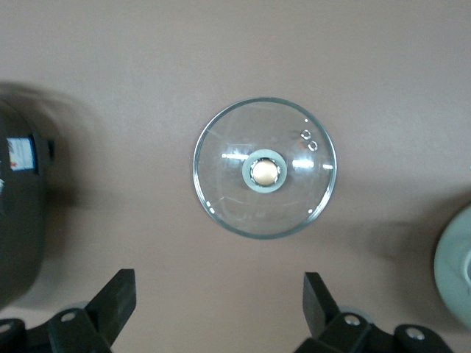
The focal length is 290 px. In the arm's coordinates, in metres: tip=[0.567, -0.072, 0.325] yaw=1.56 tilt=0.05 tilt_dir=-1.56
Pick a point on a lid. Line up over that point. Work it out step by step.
Lid: pixel (266, 162)
Where the gripper would land: (242, 198)
Gap right in the image ≈ 0.040 m
Gap up in the image ≈ 0.063 m
Image right, in the arm's axes = (cos(yaw), sin(yaw)) = (cos(1.56), sin(1.56)) = (0.011, 1.000)
Image up, in the arm's axes = (-sin(yaw), cos(yaw)) = (-1.000, 0.011)
Move = gap right × image right + gap up × image up = 0.040 × (0.011, 1.000) + 0.063 × (-1.000, 0.011) = (-0.063, 0.041) m
Target = tip + move = (0.567, -0.072) + (-0.063, 0.041) = (0.504, -0.031) m
Distance to move = √((-0.063)² + 0.041²) = 0.075 m
Lined up before moving (within 0.02 m)? 0.075 ≥ 0.02, so no
